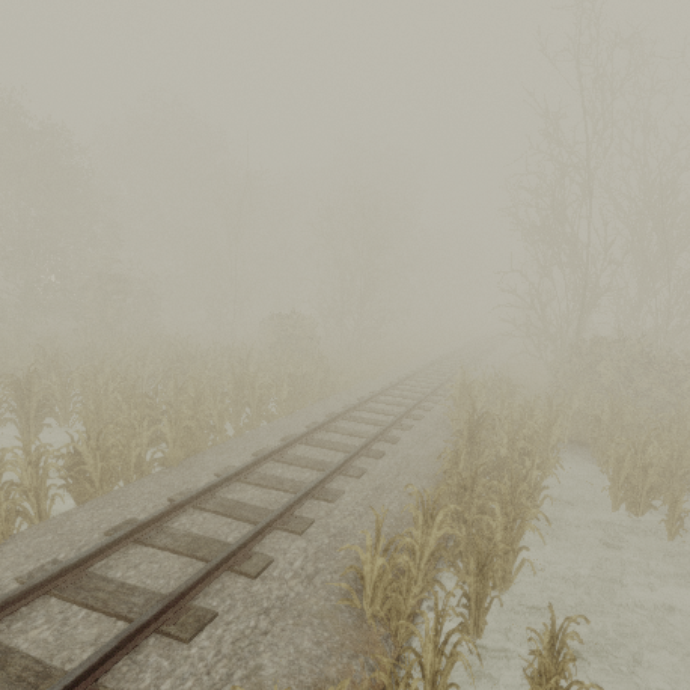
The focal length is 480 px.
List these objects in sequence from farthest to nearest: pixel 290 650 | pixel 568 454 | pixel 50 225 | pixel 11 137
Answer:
pixel 50 225
pixel 11 137
pixel 568 454
pixel 290 650

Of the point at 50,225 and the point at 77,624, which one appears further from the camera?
the point at 50,225

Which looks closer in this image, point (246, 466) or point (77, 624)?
point (77, 624)

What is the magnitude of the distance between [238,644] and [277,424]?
8.38 m

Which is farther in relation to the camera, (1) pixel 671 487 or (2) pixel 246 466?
(1) pixel 671 487

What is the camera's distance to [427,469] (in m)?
10.7

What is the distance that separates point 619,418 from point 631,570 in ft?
18.4

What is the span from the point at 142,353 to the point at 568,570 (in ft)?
50.1

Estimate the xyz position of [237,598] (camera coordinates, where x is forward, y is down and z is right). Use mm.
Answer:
(5796, 3054, -1272)

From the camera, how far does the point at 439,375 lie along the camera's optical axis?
70.5 ft

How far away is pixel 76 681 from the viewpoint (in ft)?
14.4

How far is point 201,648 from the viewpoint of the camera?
500 centimetres

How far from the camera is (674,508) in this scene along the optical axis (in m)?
8.82

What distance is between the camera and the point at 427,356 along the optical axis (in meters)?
28.8

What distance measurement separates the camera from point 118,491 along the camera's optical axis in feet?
29.3

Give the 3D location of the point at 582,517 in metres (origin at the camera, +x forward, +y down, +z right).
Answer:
(10.00, 3.77, 5.18)

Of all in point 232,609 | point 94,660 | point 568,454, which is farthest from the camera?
point 568,454

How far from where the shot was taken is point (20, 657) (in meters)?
4.78
